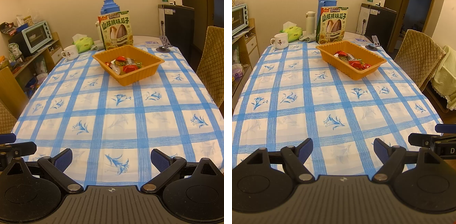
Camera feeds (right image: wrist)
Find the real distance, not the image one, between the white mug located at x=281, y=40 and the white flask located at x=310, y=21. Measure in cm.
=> 31.8
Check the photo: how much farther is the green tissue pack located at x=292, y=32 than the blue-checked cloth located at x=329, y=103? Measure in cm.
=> 26.8
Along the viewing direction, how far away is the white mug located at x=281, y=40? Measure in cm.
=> 58.6
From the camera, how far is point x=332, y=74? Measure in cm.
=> 51.3
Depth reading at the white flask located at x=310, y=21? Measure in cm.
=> 74.2
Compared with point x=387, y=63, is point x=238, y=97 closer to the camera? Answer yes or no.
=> No
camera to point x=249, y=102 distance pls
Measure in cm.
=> 35.9
